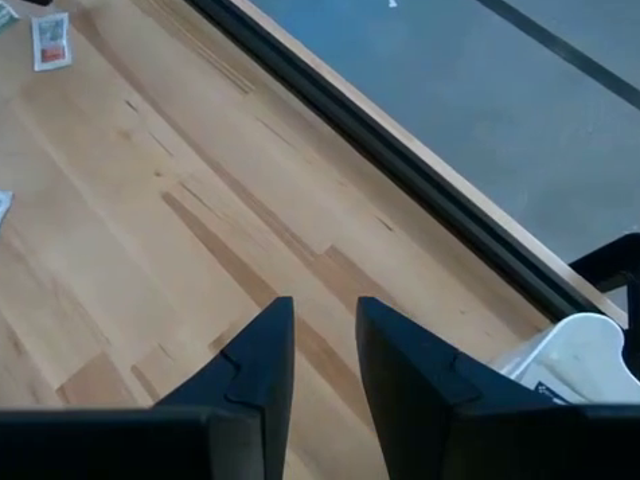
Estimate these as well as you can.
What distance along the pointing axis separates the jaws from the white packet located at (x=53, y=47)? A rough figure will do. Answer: 13 inches.
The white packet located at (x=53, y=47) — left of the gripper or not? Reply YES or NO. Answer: YES.
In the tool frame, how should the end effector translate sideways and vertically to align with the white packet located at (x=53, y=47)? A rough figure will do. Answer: Left by 9 inches and up by 3 inches.
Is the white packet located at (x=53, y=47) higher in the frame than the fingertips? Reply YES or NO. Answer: YES.
